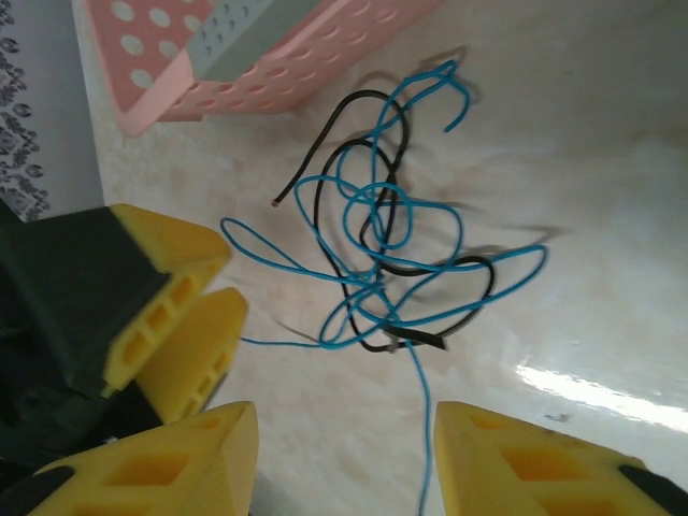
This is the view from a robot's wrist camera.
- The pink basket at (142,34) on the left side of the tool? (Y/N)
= Y
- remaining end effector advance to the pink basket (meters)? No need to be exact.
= 0.14
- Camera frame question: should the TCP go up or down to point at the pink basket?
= up
